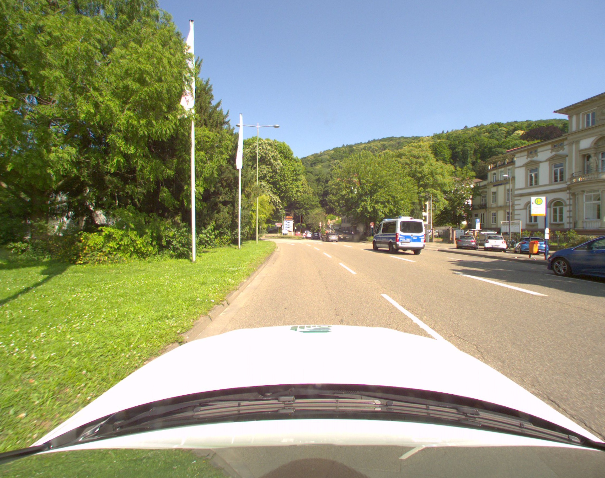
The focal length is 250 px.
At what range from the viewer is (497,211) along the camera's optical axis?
49.7 m

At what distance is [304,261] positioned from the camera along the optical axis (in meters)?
12.8

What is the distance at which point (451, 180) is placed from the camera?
52.3m

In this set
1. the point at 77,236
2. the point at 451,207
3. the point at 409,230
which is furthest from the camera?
the point at 451,207

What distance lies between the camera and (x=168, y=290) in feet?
19.0

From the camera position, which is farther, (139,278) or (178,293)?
(139,278)

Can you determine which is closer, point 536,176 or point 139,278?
point 139,278

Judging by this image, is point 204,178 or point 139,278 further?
point 204,178

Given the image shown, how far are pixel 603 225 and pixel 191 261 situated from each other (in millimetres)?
33755

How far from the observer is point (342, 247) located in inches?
878

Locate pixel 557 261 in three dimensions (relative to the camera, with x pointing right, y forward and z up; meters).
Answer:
(9.13, 8.95, -0.79)

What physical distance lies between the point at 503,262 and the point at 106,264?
17993 mm

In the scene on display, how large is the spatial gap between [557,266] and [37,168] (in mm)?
16352

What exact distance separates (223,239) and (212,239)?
1632mm

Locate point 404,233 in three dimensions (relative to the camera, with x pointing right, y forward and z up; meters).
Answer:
(6.40, 15.86, 0.34)

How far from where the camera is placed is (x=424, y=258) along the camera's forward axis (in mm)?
13670

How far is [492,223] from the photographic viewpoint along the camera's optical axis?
50.9 metres

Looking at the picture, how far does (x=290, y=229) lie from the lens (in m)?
58.3

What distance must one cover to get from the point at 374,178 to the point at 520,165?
60.0 feet

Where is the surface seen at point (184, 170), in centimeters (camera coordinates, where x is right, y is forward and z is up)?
(-548, 1177, 313)

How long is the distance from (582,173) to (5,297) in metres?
40.3

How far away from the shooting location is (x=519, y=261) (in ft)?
47.1

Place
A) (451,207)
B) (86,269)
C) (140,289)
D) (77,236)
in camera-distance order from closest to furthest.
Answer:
(140,289) < (86,269) < (77,236) < (451,207)
